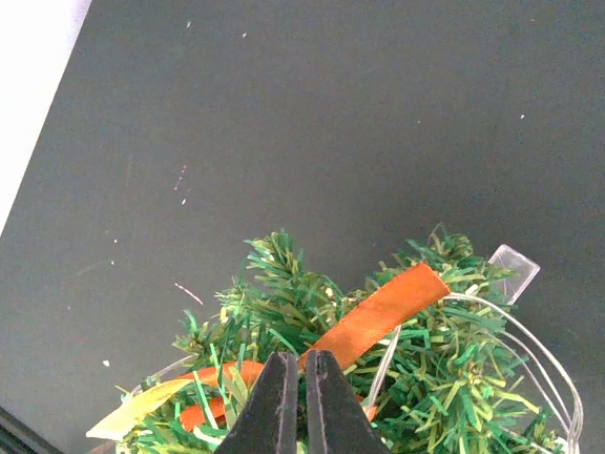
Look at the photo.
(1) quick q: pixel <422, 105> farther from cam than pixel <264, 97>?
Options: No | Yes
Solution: No
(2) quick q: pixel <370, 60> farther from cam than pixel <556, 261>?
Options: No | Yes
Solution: Yes
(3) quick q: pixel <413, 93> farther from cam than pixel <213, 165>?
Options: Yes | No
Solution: No
